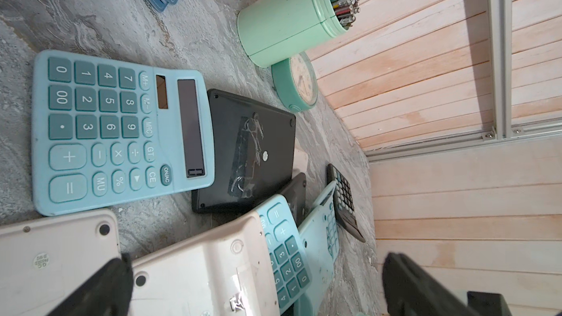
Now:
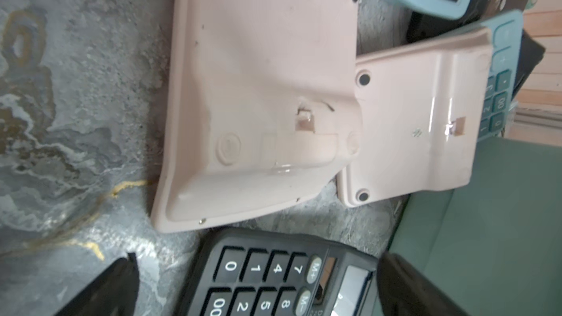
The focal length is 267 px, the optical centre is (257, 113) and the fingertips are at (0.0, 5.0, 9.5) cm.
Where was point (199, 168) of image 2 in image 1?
out of view
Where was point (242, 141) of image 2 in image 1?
out of view
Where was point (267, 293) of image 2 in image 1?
out of view
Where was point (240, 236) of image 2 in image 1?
out of view
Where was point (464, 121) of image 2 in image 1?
[241, 296]
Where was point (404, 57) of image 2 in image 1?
[175, 253]
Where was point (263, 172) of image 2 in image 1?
out of view
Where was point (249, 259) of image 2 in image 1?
out of view
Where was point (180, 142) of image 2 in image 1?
out of view
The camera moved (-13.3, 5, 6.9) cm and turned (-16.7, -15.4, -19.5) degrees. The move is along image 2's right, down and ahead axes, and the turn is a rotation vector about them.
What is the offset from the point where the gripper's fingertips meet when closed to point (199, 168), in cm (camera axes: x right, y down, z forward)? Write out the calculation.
Match in image 1: out of view, so can't triangulate
Depth by eye ≈ 9.8 cm
Right of the camera = (x − centre x) × depth ÷ focal length = (199 − 257) × 9.8 ÷ 267 = -2.1 cm
Down from the camera = (y − centre y) × depth ÷ focal length = (168 − 113) × 9.8 ÷ 267 = 2.0 cm
Offset = (right, down, depth) − fingertips = (-2.1, 2.0, 9.8) − (0.0, 5.0, 9.5) = (-2.1, -3.0, 0.3) cm
Would the fingertips close on that exact spot? no
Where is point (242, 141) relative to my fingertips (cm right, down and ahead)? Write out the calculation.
Match in image 1: out of view, so can't triangulate
Depth by eye ≈ 10.7 cm
Right of the camera = (x − centre x) × depth ÷ focal length = (242 − 257) × 10.7 ÷ 267 = -0.6 cm
Down from the camera = (y − centre y) × depth ÷ focal length = (141 − 113) × 10.7 ÷ 267 = 1.1 cm
Offset = (right, down, depth) − fingertips = (-0.6, 1.1, 10.7) − (0.0, 5.0, 9.5) = (-0.6, -3.9, 1.2) cm
Would the fingertips close on that exact spot? no
